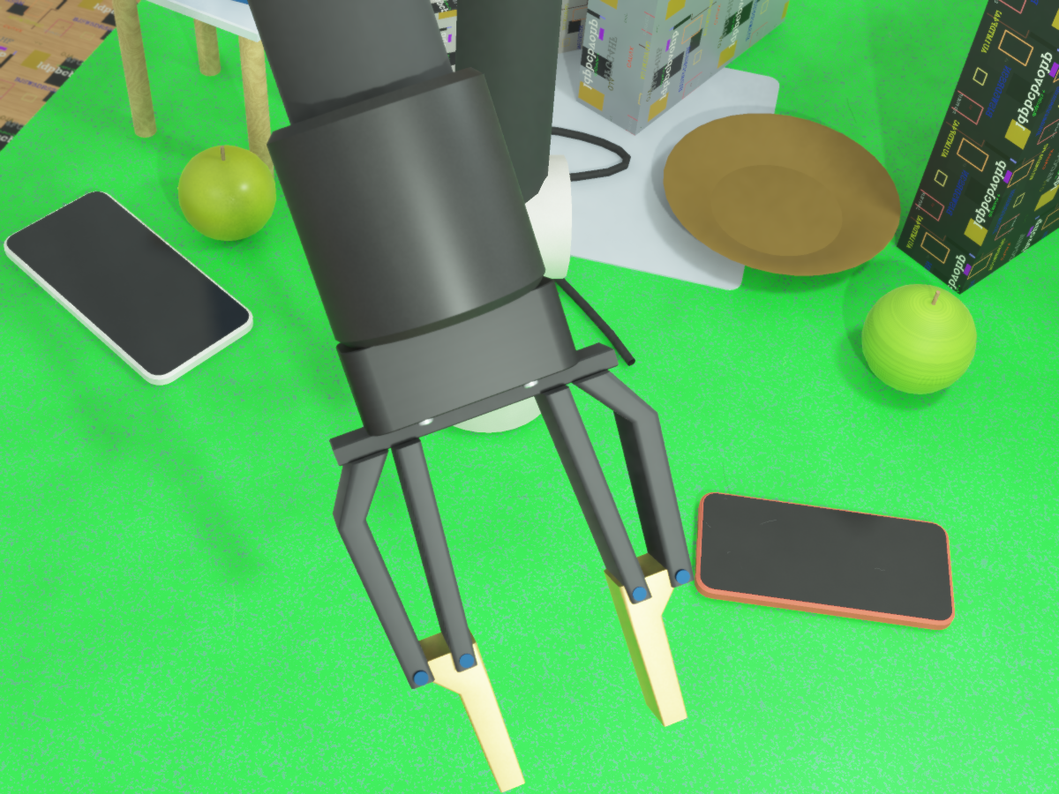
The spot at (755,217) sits 97.9 cm from the camera.
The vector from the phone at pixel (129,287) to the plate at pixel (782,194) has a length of 43.9 cm.
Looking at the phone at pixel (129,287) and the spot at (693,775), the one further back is the phone at pixel (129,287).
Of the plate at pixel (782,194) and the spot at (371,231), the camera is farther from the plate at pixel (782,194).
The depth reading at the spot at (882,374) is 87.4 cm.
